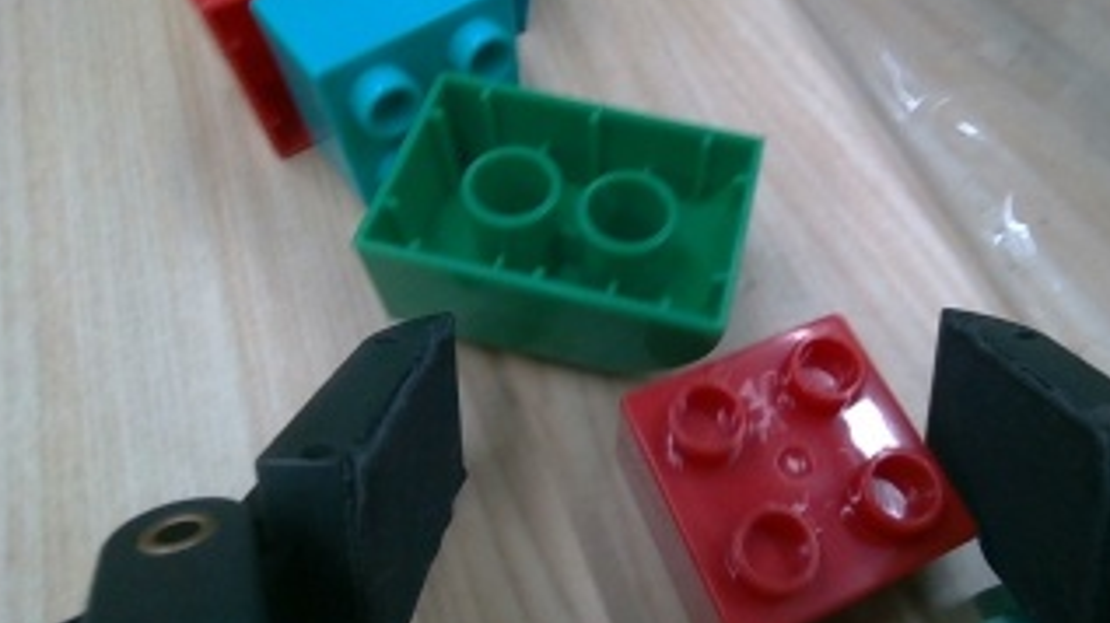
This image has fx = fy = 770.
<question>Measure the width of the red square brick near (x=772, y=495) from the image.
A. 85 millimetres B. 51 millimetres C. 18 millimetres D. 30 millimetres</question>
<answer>D.</answer>
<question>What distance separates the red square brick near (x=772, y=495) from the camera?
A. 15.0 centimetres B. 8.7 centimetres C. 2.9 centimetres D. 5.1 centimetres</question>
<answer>B.</answer>
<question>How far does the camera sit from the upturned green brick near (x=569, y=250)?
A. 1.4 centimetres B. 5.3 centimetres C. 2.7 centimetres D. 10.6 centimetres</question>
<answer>D.</answer>
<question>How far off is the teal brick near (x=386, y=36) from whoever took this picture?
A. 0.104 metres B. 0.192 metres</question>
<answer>A.</answer>
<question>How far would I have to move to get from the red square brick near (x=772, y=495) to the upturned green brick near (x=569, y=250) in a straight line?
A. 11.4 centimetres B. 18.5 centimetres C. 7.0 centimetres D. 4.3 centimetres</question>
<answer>D.</answer>
